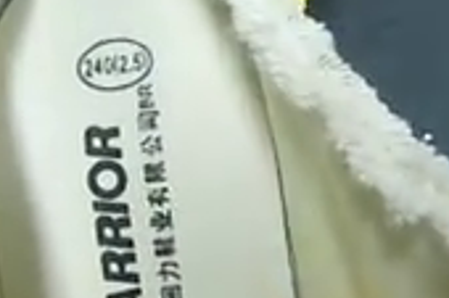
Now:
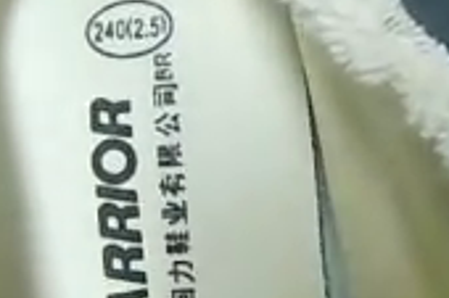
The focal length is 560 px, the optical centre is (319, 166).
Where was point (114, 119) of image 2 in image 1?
[106, 144]
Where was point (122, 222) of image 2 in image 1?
[117, 232]
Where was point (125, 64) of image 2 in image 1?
[113, 95]
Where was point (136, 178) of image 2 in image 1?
[126, 193]
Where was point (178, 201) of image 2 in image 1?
[163, 211]
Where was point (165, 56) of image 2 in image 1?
[147, 87]
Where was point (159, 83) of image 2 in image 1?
[143, 110]
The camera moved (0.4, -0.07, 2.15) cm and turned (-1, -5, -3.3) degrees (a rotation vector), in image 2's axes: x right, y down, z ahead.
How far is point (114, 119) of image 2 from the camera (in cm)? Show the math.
In image 1: (106, 144)
Lens distortion: too large to triangulate
Depth ≈ 9.7 cm
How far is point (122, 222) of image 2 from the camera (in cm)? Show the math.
In image 1: (117, 232)
Lens distortion: too large to triangulate
Depth ≈ 9.7 cm
